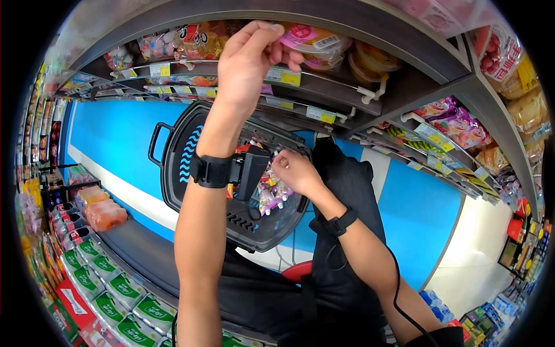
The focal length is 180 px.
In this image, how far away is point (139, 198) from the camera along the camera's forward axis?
84.1 cm

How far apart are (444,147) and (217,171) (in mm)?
473

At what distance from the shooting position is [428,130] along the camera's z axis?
279 millimetres

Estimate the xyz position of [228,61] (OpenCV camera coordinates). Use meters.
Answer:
(-0.054, -0.110, 0.133)

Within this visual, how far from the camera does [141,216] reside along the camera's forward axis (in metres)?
0.87

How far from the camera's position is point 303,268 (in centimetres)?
47.9

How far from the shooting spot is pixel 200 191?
0.19 metres

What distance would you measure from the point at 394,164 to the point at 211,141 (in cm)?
86.9

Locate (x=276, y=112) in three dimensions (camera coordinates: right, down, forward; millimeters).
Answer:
(-41, -277, 705)

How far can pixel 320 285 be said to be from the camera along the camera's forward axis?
379 mm

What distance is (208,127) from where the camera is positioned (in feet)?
0.55

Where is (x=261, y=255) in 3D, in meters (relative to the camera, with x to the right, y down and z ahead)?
(-0.136, 0.412, 0.896)

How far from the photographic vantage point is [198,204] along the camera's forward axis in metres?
0.19

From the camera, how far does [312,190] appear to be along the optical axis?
0.31 meters

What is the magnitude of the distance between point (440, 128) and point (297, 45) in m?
0.34

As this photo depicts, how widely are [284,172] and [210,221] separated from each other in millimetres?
176

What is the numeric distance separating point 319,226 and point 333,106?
318 mm
